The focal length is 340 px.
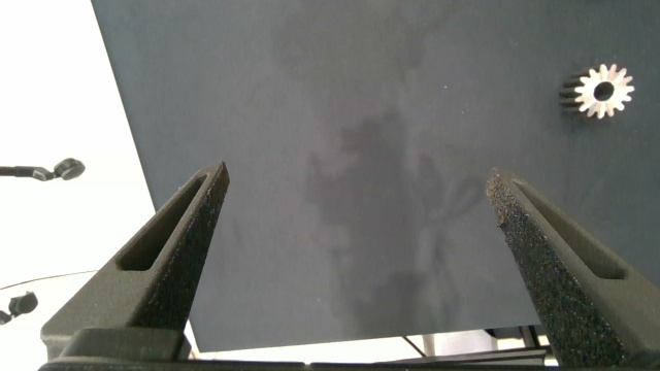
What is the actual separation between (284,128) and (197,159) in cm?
10.0

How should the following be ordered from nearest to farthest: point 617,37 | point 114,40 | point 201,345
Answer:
point 617,37
point 114,40
point 201,345

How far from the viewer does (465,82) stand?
0.302 m

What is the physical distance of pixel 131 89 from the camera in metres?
0.344

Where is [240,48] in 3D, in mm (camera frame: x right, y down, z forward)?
(-86, -132, 322)

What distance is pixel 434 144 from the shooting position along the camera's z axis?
318 mm

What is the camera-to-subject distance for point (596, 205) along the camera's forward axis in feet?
1.015

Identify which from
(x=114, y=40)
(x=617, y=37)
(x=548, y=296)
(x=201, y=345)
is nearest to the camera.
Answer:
(x=548, y=296)

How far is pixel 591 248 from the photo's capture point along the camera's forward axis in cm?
8.7

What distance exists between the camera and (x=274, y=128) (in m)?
0.334

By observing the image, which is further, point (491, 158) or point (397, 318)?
point (397, 318)

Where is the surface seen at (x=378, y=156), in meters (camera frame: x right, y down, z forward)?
(0.048, -0.028, 0.327)

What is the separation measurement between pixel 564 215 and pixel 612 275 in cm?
2.0

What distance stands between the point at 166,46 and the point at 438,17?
0.857ft

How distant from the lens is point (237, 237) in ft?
1.196

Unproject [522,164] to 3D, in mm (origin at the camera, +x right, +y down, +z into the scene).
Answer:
(180, -19, 311)

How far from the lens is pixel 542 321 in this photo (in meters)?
0.090

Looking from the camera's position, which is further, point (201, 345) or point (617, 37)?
point (201, 345)

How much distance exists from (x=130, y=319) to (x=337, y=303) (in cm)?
32.2

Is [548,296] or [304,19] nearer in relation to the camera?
[548,296]

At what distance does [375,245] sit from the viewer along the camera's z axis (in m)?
0.347

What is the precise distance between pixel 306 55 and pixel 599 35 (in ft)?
0.827

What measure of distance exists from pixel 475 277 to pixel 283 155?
0.763 feet
